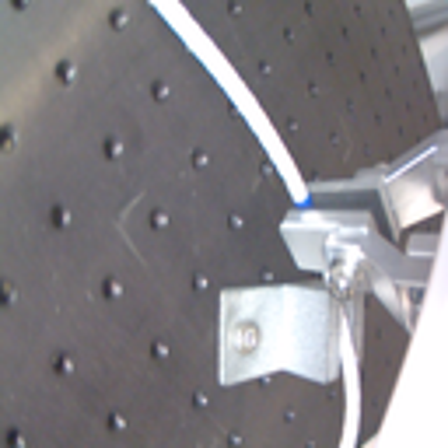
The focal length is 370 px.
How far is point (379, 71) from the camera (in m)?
0.229
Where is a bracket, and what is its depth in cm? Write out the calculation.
Pixel: (271, 334)
Edges: (218, 334), (334, 334)
Size in the image = 334 − 218 = 116 px
Real size ≈ 4.7 cm
Depth = focal length × real size ÷ size in the image = 370 × 4.7 ÷ 116 = 15.0 cm
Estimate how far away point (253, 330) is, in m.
0.144
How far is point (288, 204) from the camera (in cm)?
16.8
